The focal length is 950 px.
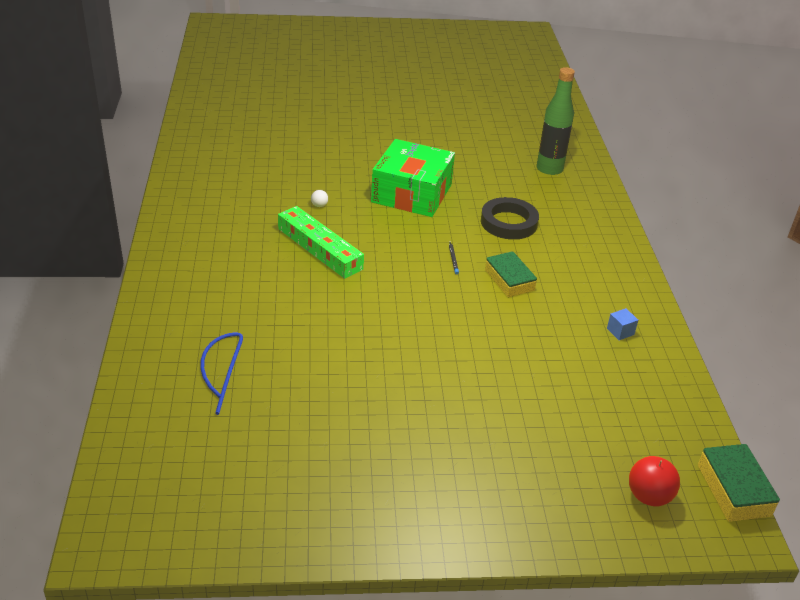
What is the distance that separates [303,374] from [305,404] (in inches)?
2.68

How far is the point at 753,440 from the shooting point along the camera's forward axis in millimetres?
2471

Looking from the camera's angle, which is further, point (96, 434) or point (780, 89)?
point (780, 89)

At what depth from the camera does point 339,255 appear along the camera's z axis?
1751 mm

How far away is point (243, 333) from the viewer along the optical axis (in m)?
1.627

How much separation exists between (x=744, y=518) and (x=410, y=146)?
100.0cm

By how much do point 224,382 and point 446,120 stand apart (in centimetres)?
98.7

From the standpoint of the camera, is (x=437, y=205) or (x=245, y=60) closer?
(x=437, y=205)

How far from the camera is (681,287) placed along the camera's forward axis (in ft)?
9.706

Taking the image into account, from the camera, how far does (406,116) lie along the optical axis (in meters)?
2.249

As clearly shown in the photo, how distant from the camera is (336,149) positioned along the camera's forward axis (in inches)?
83.23

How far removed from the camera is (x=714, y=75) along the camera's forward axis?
414.3 centimetres

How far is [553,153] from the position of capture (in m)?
2.048

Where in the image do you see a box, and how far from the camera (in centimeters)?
(412, 177), 189.1 centimeters

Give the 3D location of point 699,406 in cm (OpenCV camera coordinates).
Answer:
(48.6, 17.3, 155.1)

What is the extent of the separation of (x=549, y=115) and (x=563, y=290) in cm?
43.9

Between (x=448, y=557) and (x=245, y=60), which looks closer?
(x=448, y=557)

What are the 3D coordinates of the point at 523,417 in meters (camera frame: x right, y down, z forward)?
(0.195, 0.186, 1.510)
